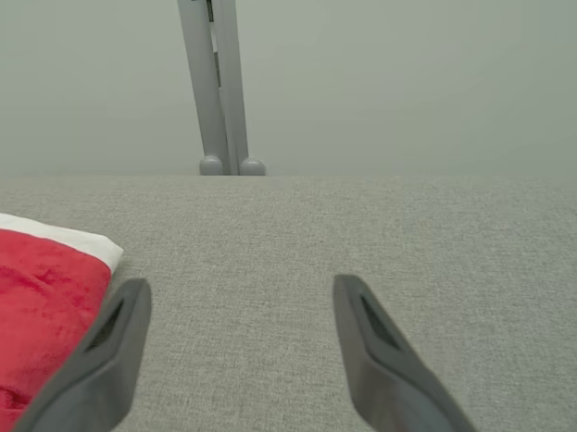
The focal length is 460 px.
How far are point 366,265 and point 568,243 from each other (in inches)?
5.10

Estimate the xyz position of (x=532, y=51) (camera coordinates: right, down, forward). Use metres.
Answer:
(0.289, -0.196, 0.605)

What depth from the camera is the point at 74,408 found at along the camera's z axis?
0.225 feet

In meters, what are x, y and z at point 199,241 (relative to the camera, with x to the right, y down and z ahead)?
(-0.063, 0.019, 0.324)

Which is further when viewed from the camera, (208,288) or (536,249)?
(536,249)

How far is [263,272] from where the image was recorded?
0.957 ft

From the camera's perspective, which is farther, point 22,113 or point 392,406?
point 22,113

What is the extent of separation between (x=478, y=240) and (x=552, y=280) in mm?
51

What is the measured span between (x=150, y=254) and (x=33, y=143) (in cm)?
58.3

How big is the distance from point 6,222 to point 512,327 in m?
0.290

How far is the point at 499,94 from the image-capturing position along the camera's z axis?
25.02 inches

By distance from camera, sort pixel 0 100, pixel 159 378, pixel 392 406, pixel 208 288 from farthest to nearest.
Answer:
pixel 0 100 > pixel 208 288 > pixel 159 378 > pixel 392 406

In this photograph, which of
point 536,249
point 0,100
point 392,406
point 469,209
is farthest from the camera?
point 0,100

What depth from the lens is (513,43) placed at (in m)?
0.600

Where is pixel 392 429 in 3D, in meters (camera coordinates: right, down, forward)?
(0.017, 0.035, 0.076)

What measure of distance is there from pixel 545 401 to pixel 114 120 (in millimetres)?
685

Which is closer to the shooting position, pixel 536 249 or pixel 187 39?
pixel 536 249

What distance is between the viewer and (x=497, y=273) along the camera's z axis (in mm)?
290

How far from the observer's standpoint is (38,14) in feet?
2.103

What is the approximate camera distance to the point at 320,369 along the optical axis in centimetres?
22.9

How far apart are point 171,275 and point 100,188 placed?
0.175 meters

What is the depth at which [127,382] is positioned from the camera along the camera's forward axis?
0.084 meters

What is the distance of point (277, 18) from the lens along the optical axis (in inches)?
24.04
